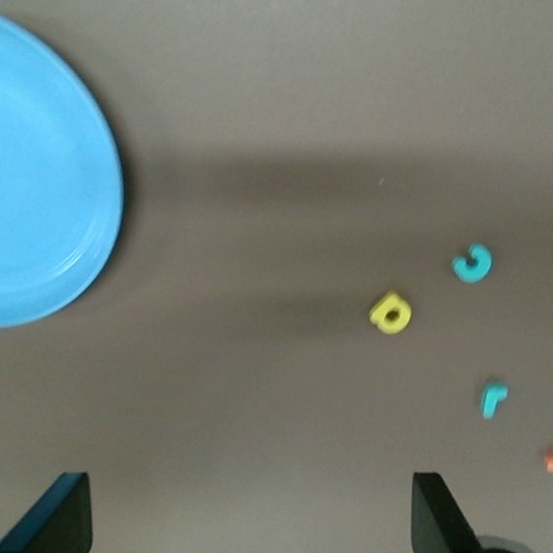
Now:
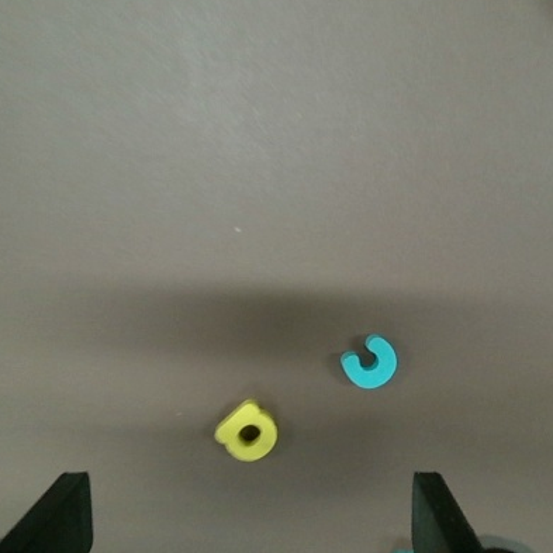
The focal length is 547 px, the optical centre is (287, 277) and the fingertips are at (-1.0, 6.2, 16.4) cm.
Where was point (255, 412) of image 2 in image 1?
[396, 302]
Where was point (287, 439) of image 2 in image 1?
[417, 318]
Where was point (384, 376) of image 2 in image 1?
[482, 273]
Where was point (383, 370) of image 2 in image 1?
[481, 269]
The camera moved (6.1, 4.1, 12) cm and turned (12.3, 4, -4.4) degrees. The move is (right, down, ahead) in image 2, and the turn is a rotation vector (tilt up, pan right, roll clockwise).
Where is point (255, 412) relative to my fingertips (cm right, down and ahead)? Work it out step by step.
In image 1: (396, 302)
Lens distortion: small
Corrected for the turn = (396, 302) rotated by (-12.3, -4, 4.4) degrees = (353, 429)
Disparity in x = 353 - 255 = 98 px
Pixels from centre = 353 - 287 = 66 px
Depth = (focal length * move right - pixels from centre * move ahead) / disparity = (547 * 6.1 - 66 * 12) / 98 = (3336.7 - 792) / 98 = 2544.7 / 98 = 26.0 cm
Right of the camera = (x - centre x) * depth / focal length = (255 - 287) * 26.0 / 547 = -1.5 cm
Down from the camera = (y - centre y) * depth / focal length = (412 - 277) * 26.0 / 547 = 6.4 cm
Offset = (right, down, depth) - fingertips = (-1.5, 6.4, 26.0) - (-1.0, 6.2, 16.4) = (-0.5, 0.2, 9.6) cm
Is that point where the fingertips would close? no
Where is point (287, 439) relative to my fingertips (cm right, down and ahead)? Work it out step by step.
In image 1: (417, 318)
Lens distortion: small
Corrected for the turn = (417, 318) rotated by (-12.3, -4, 4.4) degrees = (374, 447)
Disparity in x = 374 - 287 = 87 px
Pixels from centre = 374 - 287 = 87 px
Depth = (focal length * move right - pixels from centre * move ahead) / disparity = (547 * 6.1 - 87 * 12) / 87 = (3336.7 - 1044) / 87 = 2292.7 / 87 = 26.4 cm
Right of the camera = (x - centre x) * depth / focal length = (287 - 287) * 26.4 / 547 = 0.0 cm
Down from the camera = (y - centre y) * depth / focal length = (439 - 277) * 26.4 / 547 = 7.8 cm
Offset = (right, down, depth) - fingertips = (0.0, 7.8, 26.4) - (-1.0, 6.2, 16.4) = (1.0, 1.6, 10.0) cm
Is that point where the fingertips would close? no
